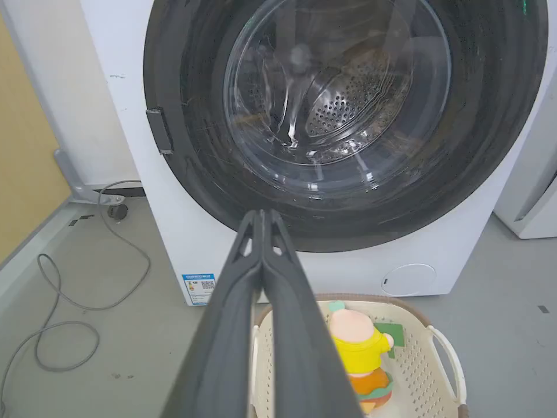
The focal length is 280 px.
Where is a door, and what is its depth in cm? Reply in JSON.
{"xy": [190, 175], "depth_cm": 42.2}
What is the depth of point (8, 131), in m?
0.784
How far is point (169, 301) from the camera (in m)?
0.721
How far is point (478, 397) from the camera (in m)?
0.491
